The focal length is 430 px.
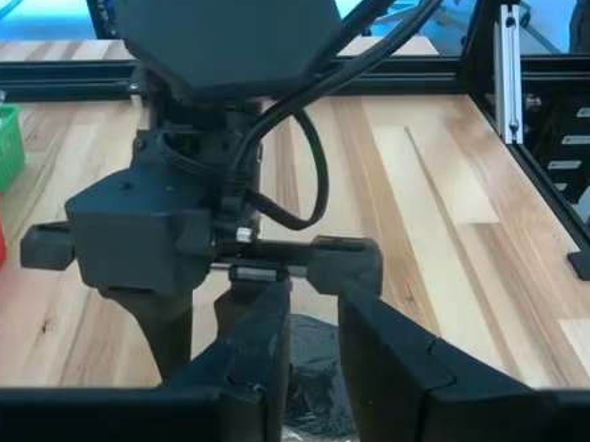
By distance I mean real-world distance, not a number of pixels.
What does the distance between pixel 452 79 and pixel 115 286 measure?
1.660 feet

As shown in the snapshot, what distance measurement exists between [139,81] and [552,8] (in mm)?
3201

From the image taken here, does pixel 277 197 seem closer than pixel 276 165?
Yes

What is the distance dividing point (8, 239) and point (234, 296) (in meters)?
0.263

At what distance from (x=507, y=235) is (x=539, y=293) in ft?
0.199

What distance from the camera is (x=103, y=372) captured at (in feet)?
0.889

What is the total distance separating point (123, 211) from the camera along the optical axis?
13.9 cm

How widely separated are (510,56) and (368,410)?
500 millimetres

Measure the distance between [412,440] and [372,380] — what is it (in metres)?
0.016

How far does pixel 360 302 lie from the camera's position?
0.093m

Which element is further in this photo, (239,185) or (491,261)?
(491,261)

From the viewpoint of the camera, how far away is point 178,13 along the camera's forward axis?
119 mm

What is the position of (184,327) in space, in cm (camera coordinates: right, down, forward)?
(-6.1, 5.9, 23.1)

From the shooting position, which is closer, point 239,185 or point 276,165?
point 239,185

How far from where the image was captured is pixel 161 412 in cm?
3.4

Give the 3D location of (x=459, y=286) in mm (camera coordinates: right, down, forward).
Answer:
(125, 50, 329)

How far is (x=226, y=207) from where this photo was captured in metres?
0.167

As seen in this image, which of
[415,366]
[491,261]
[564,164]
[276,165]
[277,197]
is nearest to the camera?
[415,366]

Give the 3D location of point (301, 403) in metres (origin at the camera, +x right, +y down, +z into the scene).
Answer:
(0.004, 0.110, 0.255)

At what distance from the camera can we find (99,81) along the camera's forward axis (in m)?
0.529

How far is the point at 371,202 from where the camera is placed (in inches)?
15.59

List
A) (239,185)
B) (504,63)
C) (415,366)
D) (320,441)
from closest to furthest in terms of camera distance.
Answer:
(415,366), (239,185), (320,441), (504,63)

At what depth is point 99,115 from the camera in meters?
0.497
